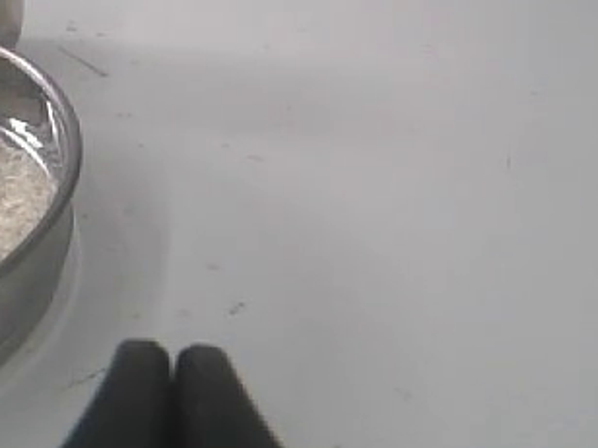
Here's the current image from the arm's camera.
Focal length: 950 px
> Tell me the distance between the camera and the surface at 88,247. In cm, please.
~37.6 cm
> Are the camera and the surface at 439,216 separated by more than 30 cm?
yes
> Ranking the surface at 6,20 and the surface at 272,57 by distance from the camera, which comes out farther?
the surface at 272,57
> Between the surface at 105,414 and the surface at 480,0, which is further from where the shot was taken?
the surface at 480,0
